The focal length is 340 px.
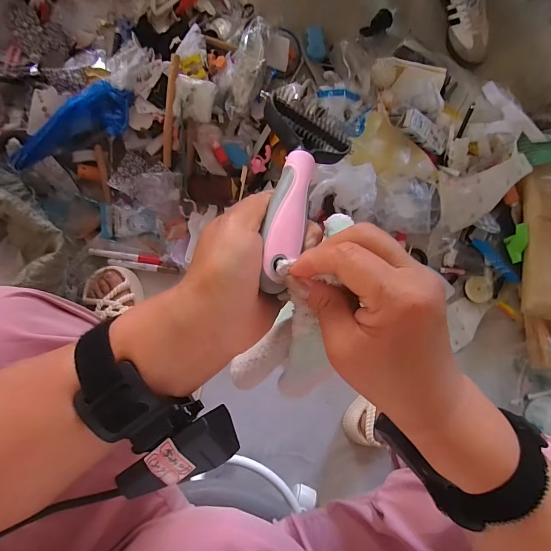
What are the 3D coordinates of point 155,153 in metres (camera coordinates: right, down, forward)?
(-0.238, -0.240, 0.669)

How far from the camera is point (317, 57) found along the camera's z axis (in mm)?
767

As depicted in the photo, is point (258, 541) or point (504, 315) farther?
point (504, 315)

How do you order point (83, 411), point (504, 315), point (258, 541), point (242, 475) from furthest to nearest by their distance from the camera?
1. point (504, 315)
2. point (242, 475)
3. point (258, 541)
4. point (83, 411)

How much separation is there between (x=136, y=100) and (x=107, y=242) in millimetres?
277

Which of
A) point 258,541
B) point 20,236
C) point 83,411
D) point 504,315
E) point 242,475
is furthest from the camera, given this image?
point 504,315

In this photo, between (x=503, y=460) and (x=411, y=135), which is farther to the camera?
(x=411, y=135)

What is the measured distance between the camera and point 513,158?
0.689 m

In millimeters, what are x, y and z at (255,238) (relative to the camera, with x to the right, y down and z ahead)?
(-12, -23, 207)

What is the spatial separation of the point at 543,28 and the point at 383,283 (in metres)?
1.094

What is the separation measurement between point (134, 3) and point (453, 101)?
72.9 cm

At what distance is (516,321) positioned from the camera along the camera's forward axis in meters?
0.735

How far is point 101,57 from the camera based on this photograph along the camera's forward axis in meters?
0.707

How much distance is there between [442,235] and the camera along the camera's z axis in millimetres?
727

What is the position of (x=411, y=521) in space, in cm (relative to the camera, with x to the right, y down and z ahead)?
(12.7, 23.0, 31.6)

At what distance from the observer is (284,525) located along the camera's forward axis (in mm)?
404

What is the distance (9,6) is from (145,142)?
416 mm

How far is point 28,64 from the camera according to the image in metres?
0.701

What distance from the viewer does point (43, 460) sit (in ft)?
0.568

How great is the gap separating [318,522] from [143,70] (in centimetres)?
77.6

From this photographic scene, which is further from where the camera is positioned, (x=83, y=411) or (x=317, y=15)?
(x=317, y=15)

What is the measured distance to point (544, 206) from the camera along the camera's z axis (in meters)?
0.715

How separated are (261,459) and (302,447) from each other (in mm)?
98
